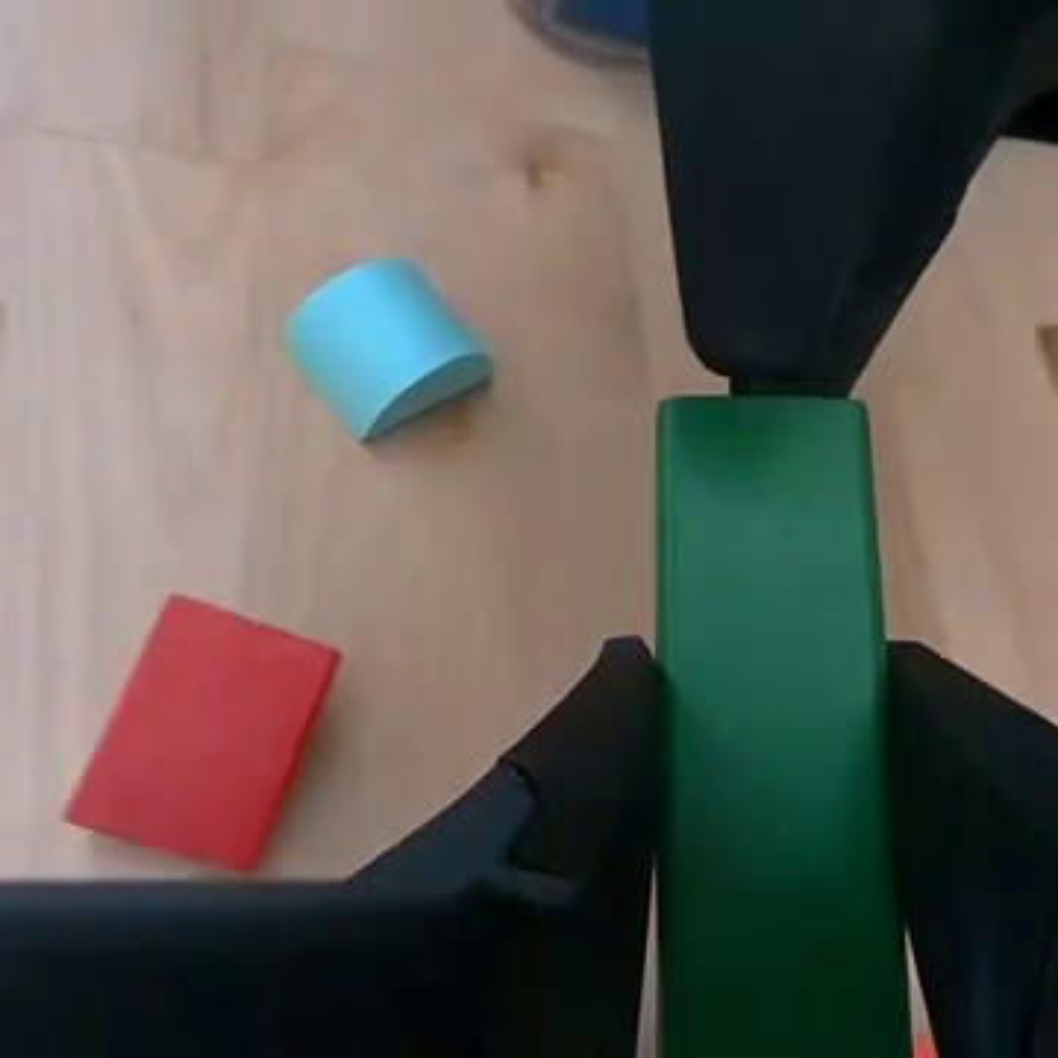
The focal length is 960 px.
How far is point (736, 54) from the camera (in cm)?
8.5
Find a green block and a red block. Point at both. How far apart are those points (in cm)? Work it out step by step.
Green block: pixel (780, 909), depth ≈ 8.9 cm
Red block: pixel (183, 780), depth ≈ 14.8 cm
Gap in the image plane ≈ 8.6 cm
Depth gap = 14.8 − 8.9 = 5.9 cm
Straight-line distance = √(gap in the image plane² + depth gap²) = √(8.6² + 5.9²) = 10.4 cm
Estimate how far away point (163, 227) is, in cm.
21.0
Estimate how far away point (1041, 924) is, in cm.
6.2
